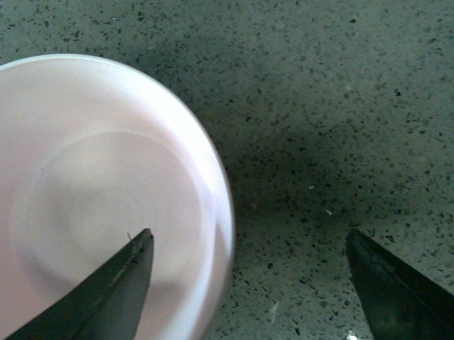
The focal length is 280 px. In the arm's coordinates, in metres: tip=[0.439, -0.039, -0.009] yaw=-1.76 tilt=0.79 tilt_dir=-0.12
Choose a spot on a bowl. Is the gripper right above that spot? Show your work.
Bowl: at (108, 159)
Spot straight below the gripper: (248, 239)
Offset right in the picture ≈ -0.064 m
Offset up in the picture ≈ 0.035 m
Picture right, in the arm's axes = (cos(yaw), sin(yaw)) = (cos(-1.76), sin(-1.76)) = (-0.188, -0.982)
Picture up, in the arm's axes = (-sin(yaw), cos(yaw)) = (0.982, -0.188)
Move = offset right × picture right + offset up × picture up = -0.064 × (-0.188, -0.982) + 0.035 × (0.982, -0.188) = (0.046, 0.056) m
New position = tip + move = (0.439, -0.039) + (0.046, 0.056) = (0.485, 0.017) m
Distance to move = √(0.046² + 0.056²) = 0.072 m
Lined up (within 0.02 m)? 0.072 ≥ 0.02, so no
